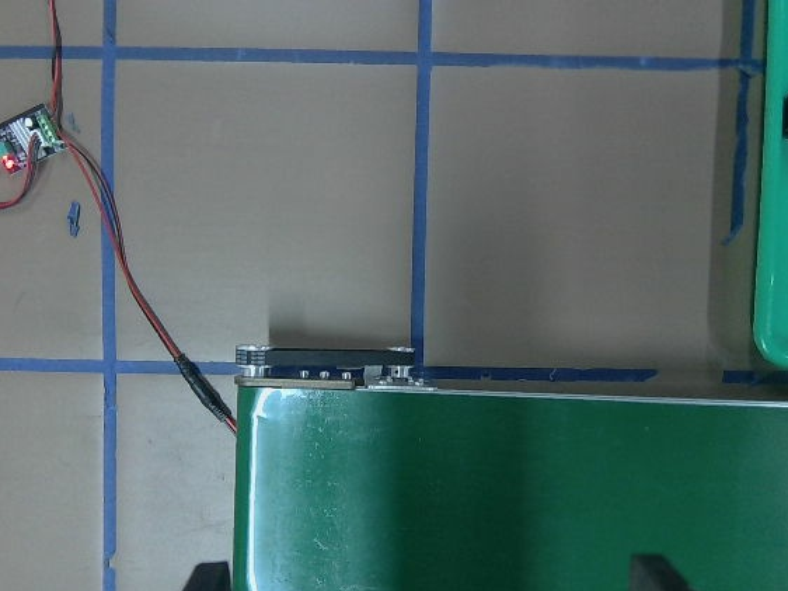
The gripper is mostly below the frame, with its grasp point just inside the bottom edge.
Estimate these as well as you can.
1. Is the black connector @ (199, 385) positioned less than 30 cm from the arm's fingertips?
no
